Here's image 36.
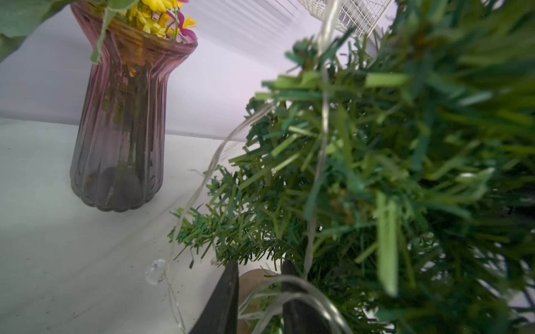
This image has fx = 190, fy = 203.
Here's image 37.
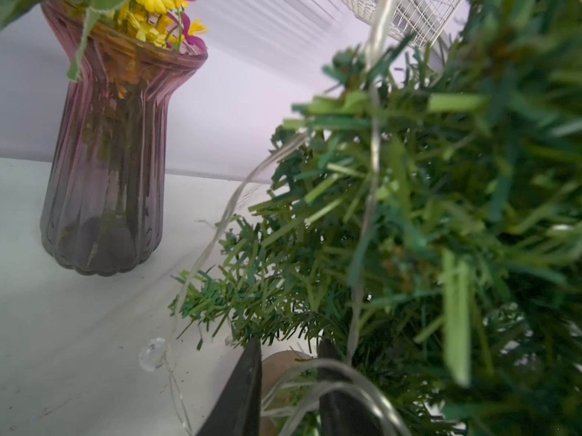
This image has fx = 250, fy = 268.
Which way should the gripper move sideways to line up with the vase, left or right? left
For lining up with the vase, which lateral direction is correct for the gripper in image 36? left
